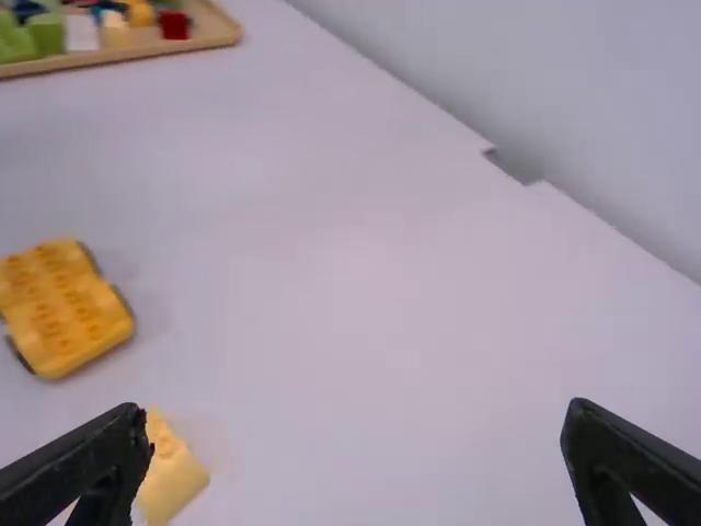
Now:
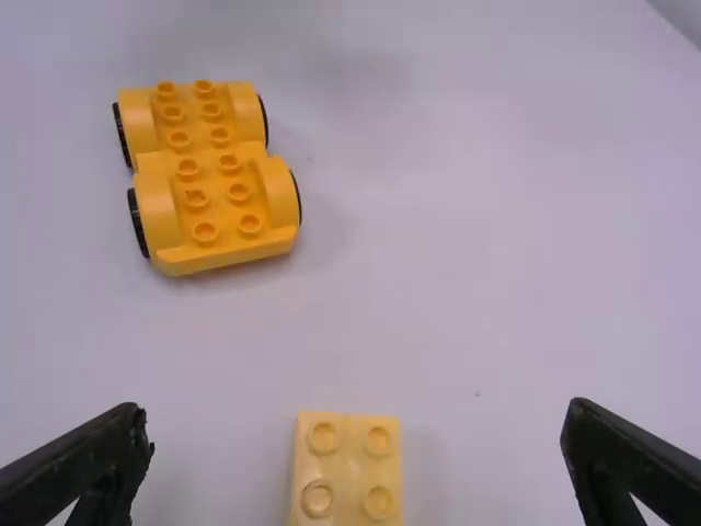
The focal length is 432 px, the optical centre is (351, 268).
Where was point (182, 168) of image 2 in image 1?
[38, 310]
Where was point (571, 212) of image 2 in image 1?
[323, 243]
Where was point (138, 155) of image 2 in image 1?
[6, 311]
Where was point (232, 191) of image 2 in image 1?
[77, 313]
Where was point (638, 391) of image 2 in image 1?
[373, 342]
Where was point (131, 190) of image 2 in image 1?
[8, 335]
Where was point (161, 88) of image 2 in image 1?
[9, 260]
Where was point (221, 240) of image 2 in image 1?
[78, 346]
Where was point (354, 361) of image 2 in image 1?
[188, 387]
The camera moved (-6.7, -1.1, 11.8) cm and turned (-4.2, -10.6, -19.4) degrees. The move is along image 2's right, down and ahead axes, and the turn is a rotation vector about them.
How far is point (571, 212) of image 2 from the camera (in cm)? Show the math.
In image 1: (323, 243)
Lens distortion: small
Without the rotation = (323, 243) rotated by (4.2, 10.6, 19.4) degrees = (417, 217)
Parallax in x = 417 - 571 = -154 px
Pixels from centre = 417 - 351 = 66 px
Depth = (focal length · move right - pixels from centre · move ahead) / parallax = (432 · (-6.7) - 66 · 11.8) / (-154) = (-2894.4 - 778.8) / (-154) = -3673.2 / (-154) = 23.9 cm
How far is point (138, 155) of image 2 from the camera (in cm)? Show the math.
In image 1: (6, 311)
Lens distortion: small
Without the rotation = (6, 311) rotated by (4.2, 10.6, 19.4) degrees = (128, 185)
Parallax in y = 185 - 155 = 30 px
Pixels from centre = 185 - 268 = -83 px
Depth = (focal length · move down - pixels from centre · move ahead) / parallax = (432 · (-1.1) - (-83) · 11.8) / 30 = (-475.2 - (-979.4)) / 30 = 504.2 / 30 = 16.8 cm
